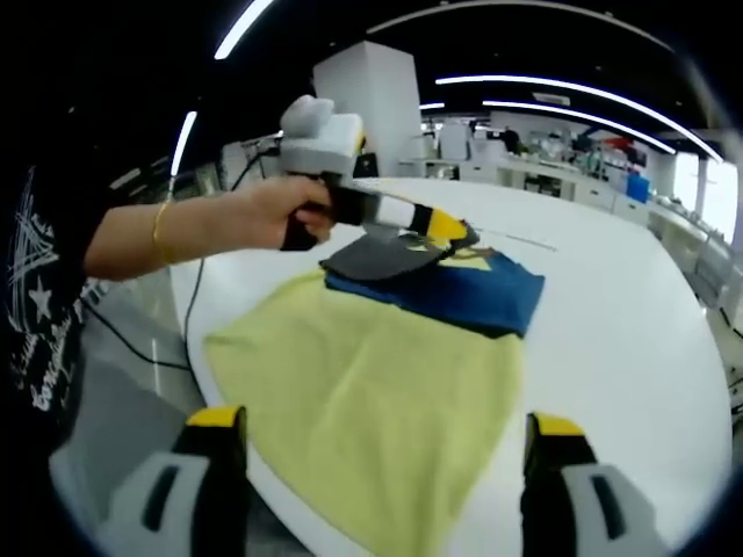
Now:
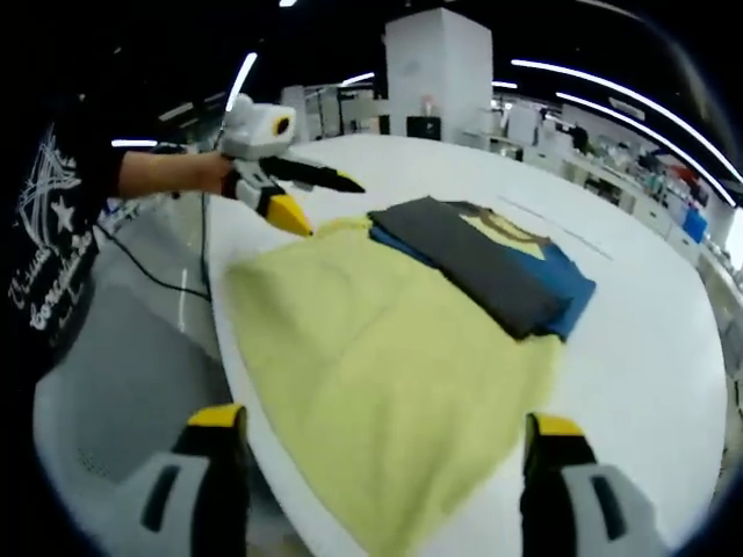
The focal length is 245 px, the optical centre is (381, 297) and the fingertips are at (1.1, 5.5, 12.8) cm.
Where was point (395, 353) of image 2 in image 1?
[372, 384]
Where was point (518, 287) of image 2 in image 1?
[470, 300]
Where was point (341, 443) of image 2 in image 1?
[341, 472]
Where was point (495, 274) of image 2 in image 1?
[446, 294]
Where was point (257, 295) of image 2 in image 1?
[236, 357]
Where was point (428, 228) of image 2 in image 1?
[379, 264]
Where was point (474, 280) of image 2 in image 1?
[430, 303]
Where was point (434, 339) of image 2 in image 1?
[404, 364]
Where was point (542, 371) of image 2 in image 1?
[508, 369]
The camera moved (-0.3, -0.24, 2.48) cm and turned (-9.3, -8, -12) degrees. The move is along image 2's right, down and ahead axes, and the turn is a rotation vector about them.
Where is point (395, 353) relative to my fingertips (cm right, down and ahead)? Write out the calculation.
Same point in image 1: (372, 384)
Lens distortion: too large to triangulate
Estimated depth ~ 20.2 cm
Right of the camera = (x - centre x) * depth / focal length = (395 - 381) * 20.2 / 245 = 1.2 cm
Down from the camera = (y - centre y) * depth / focal length = (353 - 297) * 20.2 / 245 = 4.6 cm
Offset = (right, down, depth) - fingertips = (1.2, 4.6, 20.2) - (1.1, 5.5, 12.8) = (0.1, -0.9, 7.4) cm
Between the fingers? no
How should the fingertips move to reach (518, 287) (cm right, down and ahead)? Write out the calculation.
Same point in image 1: (470, 300)
Lens distortion: too large to triangulate
Estimated depth ~ 23.3 cm
Right of the camera ~ 14.7 cm
Down from the camera ~ -1.1 cm
Offset = (right, down, depth) - fingertips = (14.7, -1.1, 23.3) - (1.1, 5.5, 12.8) = (13.6, -6.6, 10.5) cm
Between the fingers? no
